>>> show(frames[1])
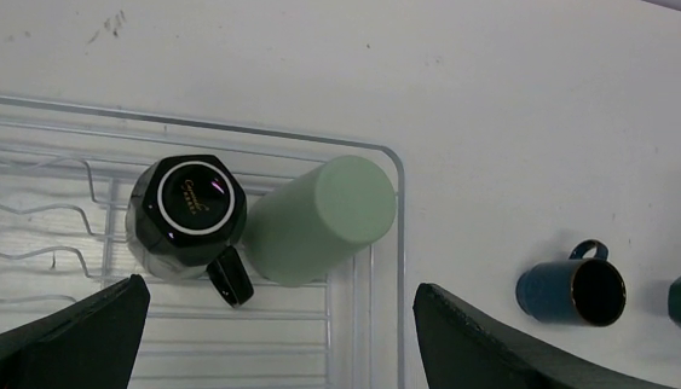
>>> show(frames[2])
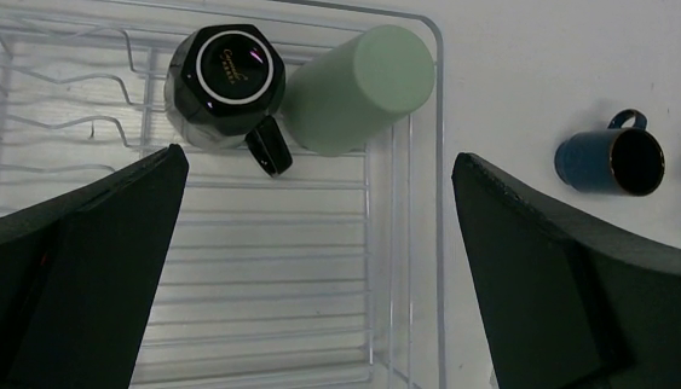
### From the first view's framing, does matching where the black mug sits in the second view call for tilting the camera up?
no

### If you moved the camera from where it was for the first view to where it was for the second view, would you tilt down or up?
down

